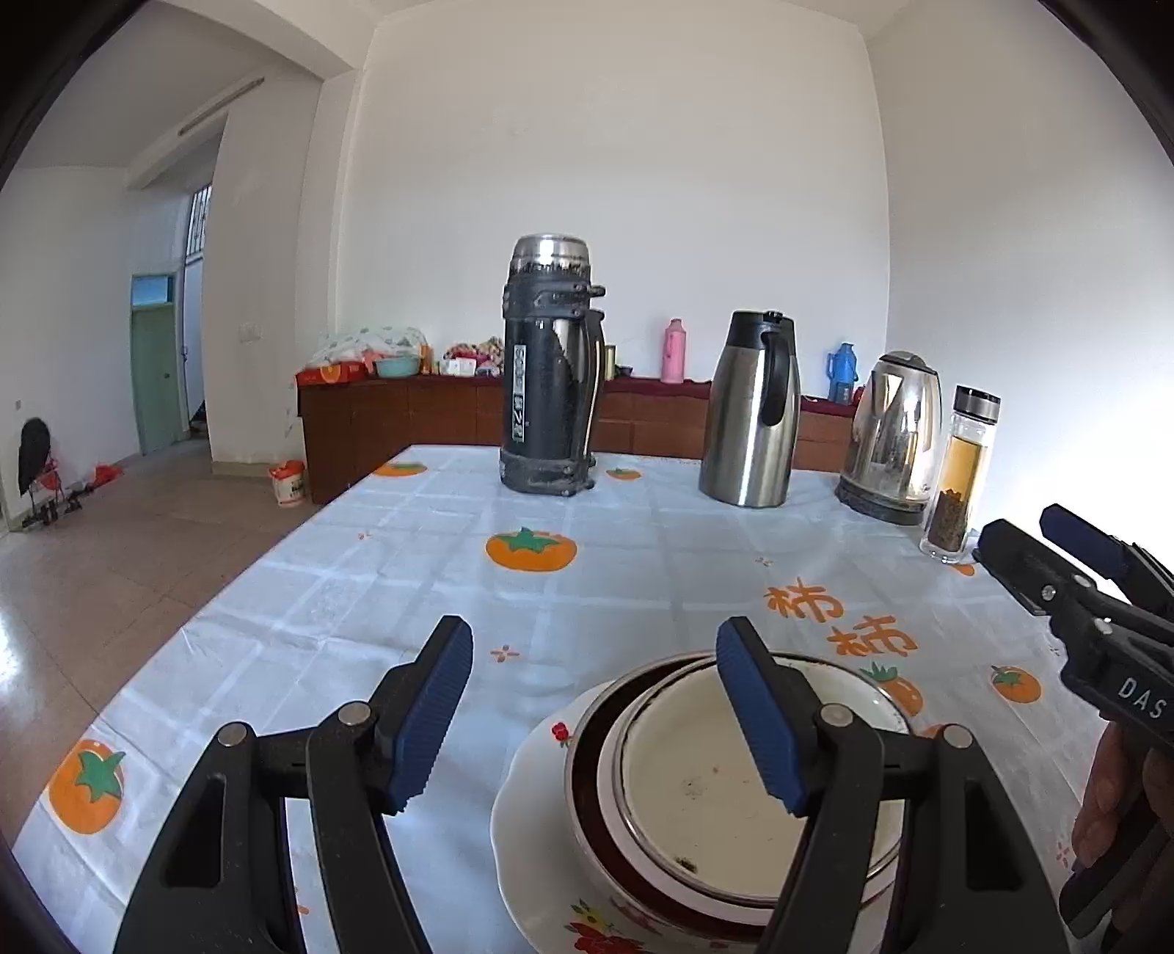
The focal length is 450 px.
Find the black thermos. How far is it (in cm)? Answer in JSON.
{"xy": [551, 368], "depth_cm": 52.5}
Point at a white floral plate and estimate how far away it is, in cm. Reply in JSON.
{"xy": [529, 830], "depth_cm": 13.6}
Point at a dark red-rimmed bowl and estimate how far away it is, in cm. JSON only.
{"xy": [588, 764], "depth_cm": 12.6}
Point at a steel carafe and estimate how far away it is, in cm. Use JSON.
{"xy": [749, 412], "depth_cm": 54.3}
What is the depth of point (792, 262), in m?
2.188
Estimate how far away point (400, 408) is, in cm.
224.9
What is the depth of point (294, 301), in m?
2.394
